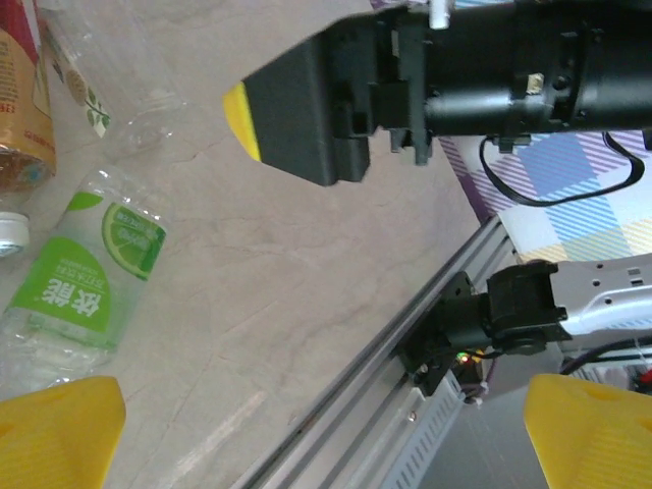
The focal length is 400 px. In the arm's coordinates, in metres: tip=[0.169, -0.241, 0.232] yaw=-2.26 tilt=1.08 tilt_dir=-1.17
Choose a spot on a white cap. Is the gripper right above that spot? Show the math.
White cap: at (16, 219)
Spot straight below the gripper: (88, 420)
Error right in the picture: about -0.066 m
Error up in the picture: about 0.096 m
Picture right, in the arm's axes = (cos(yaw), sin(yaw)) = (cos(-2.26), sin(-2.26)) = (-0.636, -0.772)
Picture up, in the arm's axes = (-sin(yaw), cos(yaw)) = (0.772, -0.636)
Move = error right * picture right + error up * picture up = -0.066 * (-0.636, -0.772) + 0.096 * (0.772, -0.636) = (0.116, -0.010) m
Goal = tip + move = (0.169, -0.241) + (0.116, -0.010) = (0.285, -0.251) m
Length of the move = sqrt(0.116^2 + (-0.010)^2) = 0.116 m
Lined up (within 0.02 m)? 0.116 >= 0.02, so no
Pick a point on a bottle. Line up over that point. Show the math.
Bottle: at (64, 320)
Spot straight below the gripper: (88, 420)
Error right in the picture: about -0.033 m
Error up in the picture: about 0.044 m
Picture right, in the arm's axes = (cos(yaw), sin(yaw)) = (cos(-2.26), sin(-2.26)) = (-0.636, -0.772)
Picture up, in the arm's axes = (-sin(yaw), cos(yaw)) = (0.772, -0.636)
Move = error right * picture right + error up * picture up = -0.033 * (-0.636, -0.772) + 0.044 * (0.772, -0.636) = (0.055, -0.003) m
Goal = tip + move = (0.169, -0.241) + (0.055, -0.003) = (0.224, -0.244) m
Length of the move = sqrt(0.055^2 + (-0.003)^2) = 0.055 m
Already lined up (within 0.02 m)? 0.055 >= 0.02, so no
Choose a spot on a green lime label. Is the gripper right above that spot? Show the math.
Green lime label: at (134, 238)
Spot straight below the gripper: (88, 420)
Error right in the picture: about -0.009 m (measured in the arm's xy plane; from this camera angle, the point appears right of the landing spot)
Error up in the picture: about 0.096 m
Picture right, in the arm's axes = (cos(yaw), sin(yaw)) = (cos(-2.26), sin(-2.26)) = (-0.636, -0.772)
Picture up, in the arm's axes = (-sin(yaw), cos(yaw)) = (0.772, -0.636)
Move = error right * picture right + error up * picture up = -0.009 * (-0.636, -0.772) + 0.096 * (0.772, -0.636) = (0.080, -0.054) m
Goal = tip + move = (0.169, -0.241) + (0.080, -0.054) = (0.249, -0.295) m
Length of the move = sqrt(0.080^2 + (-0.054)^2) = 0.097 m
Lined up (within 0.02 m)? 0.097 >= 0.02, so no
